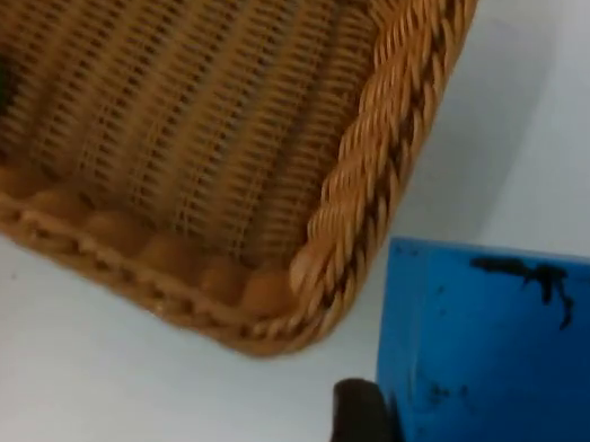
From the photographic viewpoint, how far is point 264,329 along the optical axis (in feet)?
0.767

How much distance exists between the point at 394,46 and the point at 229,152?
0.265 ft

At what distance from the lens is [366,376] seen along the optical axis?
0.287 meters

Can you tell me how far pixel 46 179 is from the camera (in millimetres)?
290

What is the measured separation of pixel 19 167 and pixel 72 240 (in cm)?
6.5

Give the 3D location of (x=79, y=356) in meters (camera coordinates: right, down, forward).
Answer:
(-0.091, 0.058, 0.288)

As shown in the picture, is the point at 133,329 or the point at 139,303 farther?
the point at 133,329

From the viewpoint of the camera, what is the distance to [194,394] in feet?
0.934

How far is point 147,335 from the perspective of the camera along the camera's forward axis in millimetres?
291

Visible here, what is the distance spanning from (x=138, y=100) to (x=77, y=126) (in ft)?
0.095

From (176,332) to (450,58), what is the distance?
0.156m

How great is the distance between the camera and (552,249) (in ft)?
0.989

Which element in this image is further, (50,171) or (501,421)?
(50,171)

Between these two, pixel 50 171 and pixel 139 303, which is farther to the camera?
pixel 50 171

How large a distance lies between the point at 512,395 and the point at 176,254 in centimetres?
18.9

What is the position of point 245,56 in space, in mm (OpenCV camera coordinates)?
(-22, -74, 311)

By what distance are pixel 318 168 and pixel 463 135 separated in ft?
0.226

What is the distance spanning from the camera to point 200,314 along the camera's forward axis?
0.235m

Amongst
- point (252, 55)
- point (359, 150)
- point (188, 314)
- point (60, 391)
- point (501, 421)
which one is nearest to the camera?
point (501, 421)

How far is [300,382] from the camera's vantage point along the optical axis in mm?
286

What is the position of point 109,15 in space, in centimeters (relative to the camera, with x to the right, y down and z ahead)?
(-8.5, -9.4, 31.8)

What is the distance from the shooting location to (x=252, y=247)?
29.2 centimetres

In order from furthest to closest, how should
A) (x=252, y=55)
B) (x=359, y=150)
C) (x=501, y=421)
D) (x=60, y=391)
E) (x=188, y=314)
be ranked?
1. (x=252, y=55)
2. (x=60, y=391)
3. (x=359, y=150)
4. (x=188, y=314)
5. (x=501, y=421)
